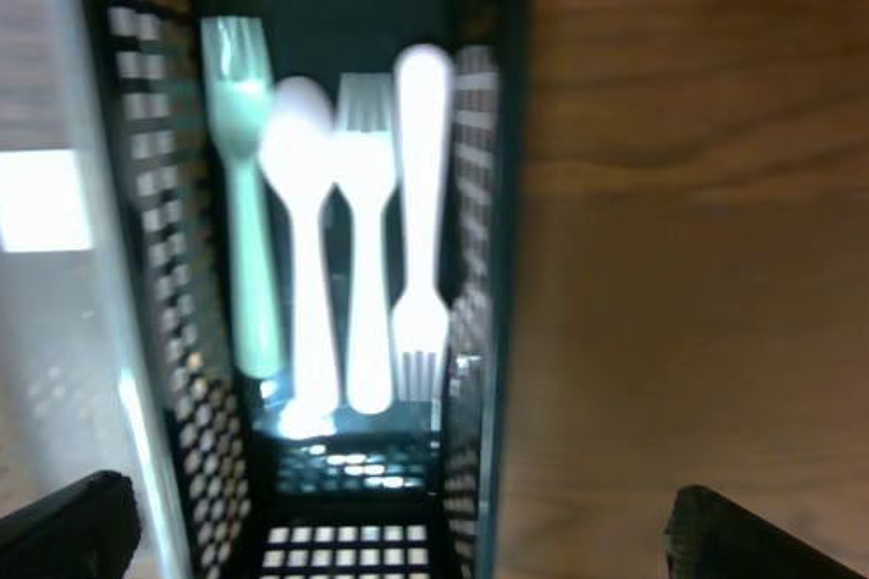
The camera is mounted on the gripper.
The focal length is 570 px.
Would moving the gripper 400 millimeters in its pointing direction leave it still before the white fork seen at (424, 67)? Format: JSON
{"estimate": false}
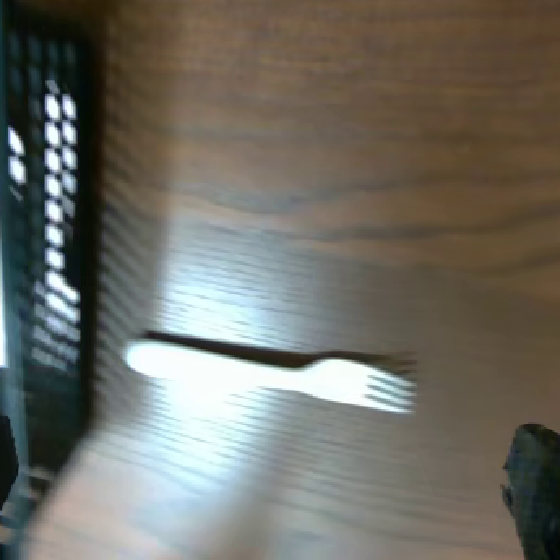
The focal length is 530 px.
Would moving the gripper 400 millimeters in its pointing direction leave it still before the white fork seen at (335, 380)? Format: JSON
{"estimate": false}
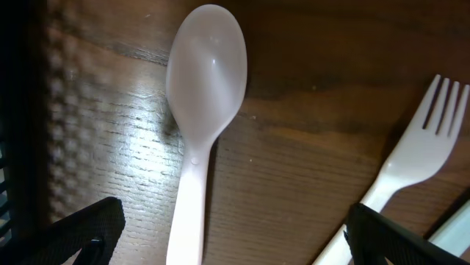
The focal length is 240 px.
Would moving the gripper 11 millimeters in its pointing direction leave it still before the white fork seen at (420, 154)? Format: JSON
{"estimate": true}
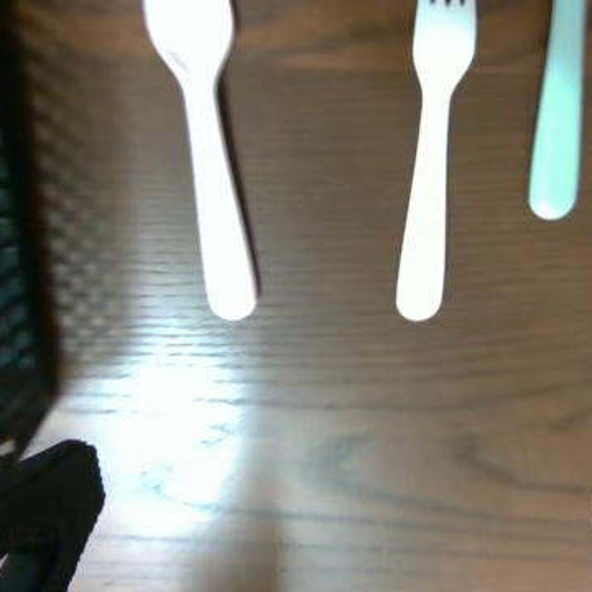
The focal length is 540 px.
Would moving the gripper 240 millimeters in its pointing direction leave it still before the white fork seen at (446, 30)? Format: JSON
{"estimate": false}
